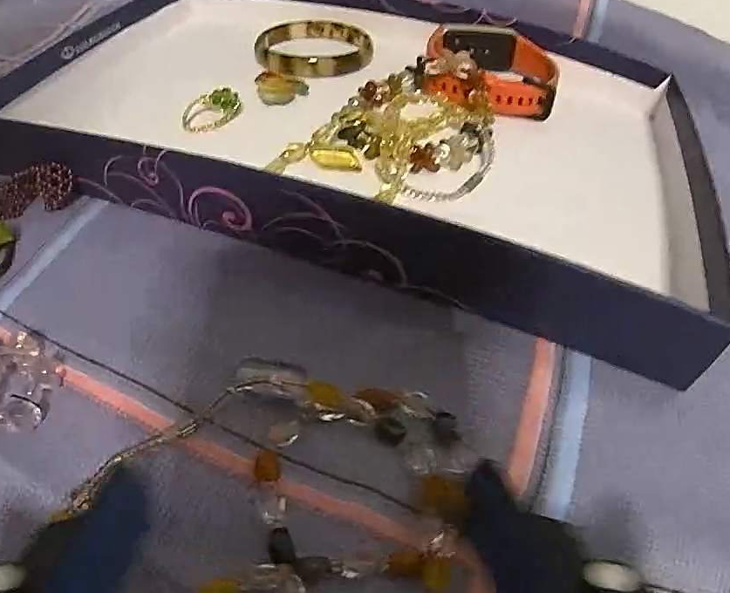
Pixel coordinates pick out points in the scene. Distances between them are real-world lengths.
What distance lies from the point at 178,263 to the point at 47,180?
0.230 feet

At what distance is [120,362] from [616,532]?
0.458 feet

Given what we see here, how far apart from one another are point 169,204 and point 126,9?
0.18 meters

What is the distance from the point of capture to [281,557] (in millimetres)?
106

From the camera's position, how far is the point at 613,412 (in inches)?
5.43

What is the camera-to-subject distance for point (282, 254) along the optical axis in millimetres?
168

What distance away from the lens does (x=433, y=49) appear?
0.24m

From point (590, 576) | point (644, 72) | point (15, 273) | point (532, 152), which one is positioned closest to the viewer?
point (590, 576)

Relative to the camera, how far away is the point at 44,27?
309 mm

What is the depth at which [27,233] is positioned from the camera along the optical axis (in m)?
0.17

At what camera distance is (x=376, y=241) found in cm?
14.9

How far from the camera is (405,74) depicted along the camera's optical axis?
0.23 meters

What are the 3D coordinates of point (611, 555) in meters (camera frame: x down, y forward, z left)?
(0.061, 0.110, -0.062)

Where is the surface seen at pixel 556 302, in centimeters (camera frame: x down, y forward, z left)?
(0.1, 13.9, -5.2)

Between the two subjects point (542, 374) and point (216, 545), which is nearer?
point (216, 545)

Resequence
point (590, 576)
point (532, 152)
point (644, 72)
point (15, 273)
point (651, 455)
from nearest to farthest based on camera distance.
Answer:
point (590, 576), point (651, 455), point (15, 273), point (532, 152), point (644, 72)

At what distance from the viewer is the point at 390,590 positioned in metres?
0.10

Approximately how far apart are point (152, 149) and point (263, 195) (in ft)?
0.13

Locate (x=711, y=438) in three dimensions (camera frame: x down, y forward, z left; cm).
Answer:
(4.0, 13.3, -10.6)

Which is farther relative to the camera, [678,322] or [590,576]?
[678,322]

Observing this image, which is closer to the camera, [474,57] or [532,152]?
[532,152]

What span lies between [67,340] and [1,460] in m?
0.04

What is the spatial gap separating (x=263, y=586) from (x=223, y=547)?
13 mm
